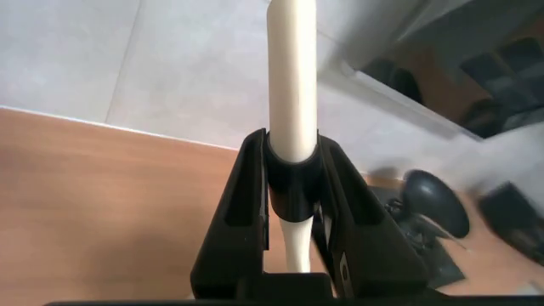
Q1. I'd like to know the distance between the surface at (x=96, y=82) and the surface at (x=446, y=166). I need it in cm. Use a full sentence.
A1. The actual distance between the surface at (x=96, y=82) and the surface at (x=446, y=166) is close to 132.0 cm.

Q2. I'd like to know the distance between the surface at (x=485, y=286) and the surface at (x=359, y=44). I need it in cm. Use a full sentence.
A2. The actual distance between the surface at (x=485, y=286) and the surface at (x=359, y=44) is close to 96.6 cm.

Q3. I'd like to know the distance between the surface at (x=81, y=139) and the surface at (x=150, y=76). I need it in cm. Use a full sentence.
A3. The actual distance between the surface at (x=81, y=139) and the surface at (x=150, y=76) is close to 19.8 cm.

